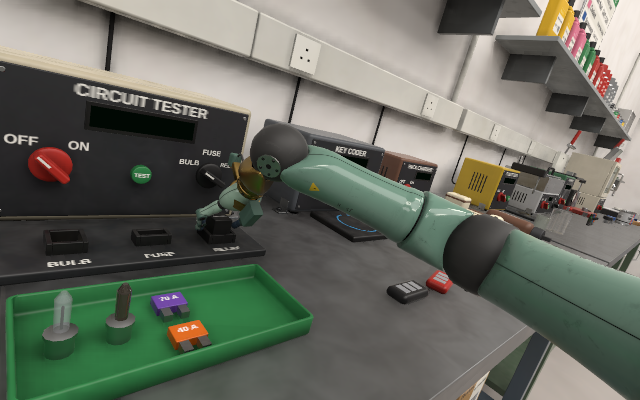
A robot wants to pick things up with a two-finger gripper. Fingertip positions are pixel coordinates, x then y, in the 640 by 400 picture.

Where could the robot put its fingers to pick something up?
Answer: [[142, 313], [196, 303]]

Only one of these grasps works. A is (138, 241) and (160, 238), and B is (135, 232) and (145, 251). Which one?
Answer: B

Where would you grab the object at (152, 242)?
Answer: [[128, 244], [173, 239]]

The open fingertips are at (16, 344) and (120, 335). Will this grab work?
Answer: No

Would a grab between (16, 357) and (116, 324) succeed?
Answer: No

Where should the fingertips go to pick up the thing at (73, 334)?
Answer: [[57, 323], [63, 359]]

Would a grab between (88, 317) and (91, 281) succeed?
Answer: No

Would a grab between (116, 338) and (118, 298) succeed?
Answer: Yes

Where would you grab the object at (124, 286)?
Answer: [[82, 318], [156, 316]]

